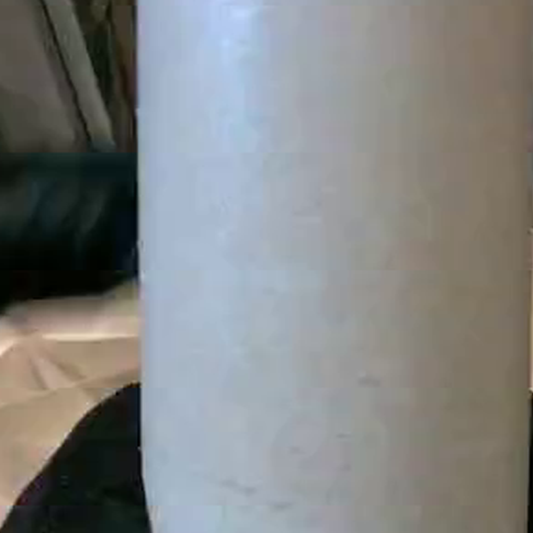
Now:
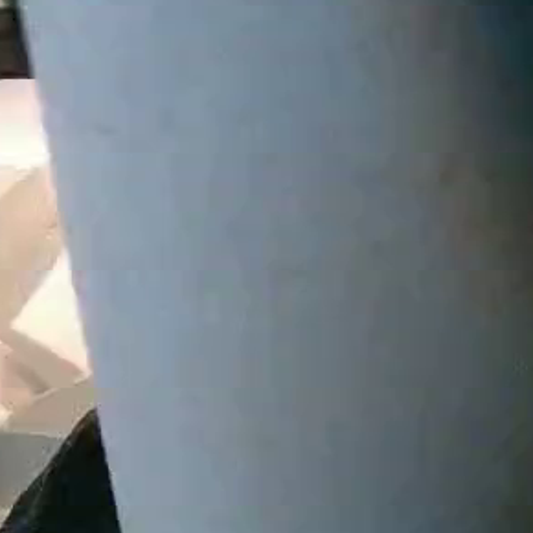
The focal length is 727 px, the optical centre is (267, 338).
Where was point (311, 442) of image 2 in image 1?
out of view
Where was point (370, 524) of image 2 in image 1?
out of view
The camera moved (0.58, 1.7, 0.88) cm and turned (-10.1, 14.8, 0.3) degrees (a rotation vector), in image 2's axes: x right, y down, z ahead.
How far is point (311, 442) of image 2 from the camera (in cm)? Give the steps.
Same point in image 1: out of view, so can't triangulate
Estimated depth ≈ 5.0 cm
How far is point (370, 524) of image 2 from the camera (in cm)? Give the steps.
Same point in image 1: out of view, so can't triangulate
Estimated depth ≈ 5.3 cm
